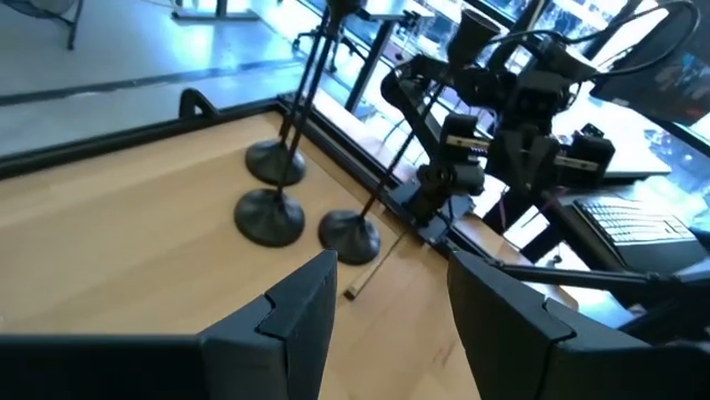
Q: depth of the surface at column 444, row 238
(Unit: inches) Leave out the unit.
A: 25.6
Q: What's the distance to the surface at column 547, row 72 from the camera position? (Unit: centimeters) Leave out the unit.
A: 42.3
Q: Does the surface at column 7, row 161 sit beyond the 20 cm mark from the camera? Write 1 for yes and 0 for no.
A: 1
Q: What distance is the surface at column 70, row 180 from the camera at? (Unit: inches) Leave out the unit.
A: 17.9
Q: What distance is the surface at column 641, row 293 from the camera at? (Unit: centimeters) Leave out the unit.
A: 48.0
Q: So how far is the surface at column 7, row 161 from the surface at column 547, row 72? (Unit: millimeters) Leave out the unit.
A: 650
